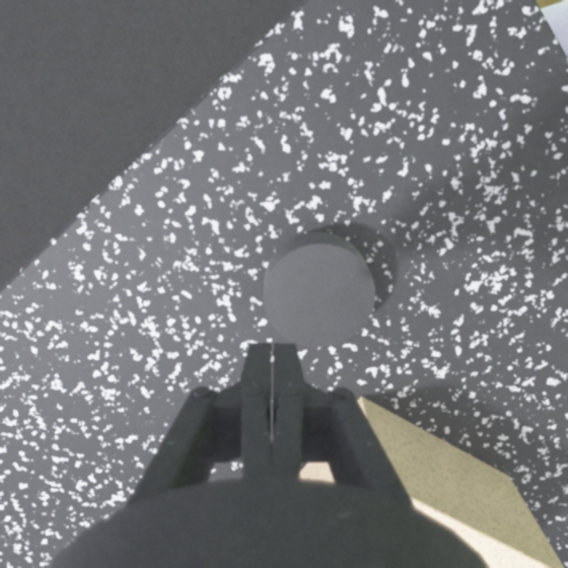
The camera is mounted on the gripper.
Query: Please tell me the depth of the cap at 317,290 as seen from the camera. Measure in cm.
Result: The distance from the camera to the cap at 317,290 is 24.7 centimetres.
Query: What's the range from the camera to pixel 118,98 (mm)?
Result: The distance between the lens and pixel 118,98 is 805 millimetres.
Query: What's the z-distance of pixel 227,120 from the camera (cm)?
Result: The z-distance from the camera to pixel 227,120 is 23.9 centimetres.
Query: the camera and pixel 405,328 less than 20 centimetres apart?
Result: No.
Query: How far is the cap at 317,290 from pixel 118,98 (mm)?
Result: The vector from the cap at 317,290 to pixel 118,98 has a length of 708 millimetres.
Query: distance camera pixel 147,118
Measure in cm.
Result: Measured from the camera, pixel 147,118 is 81.7 centimetres away.
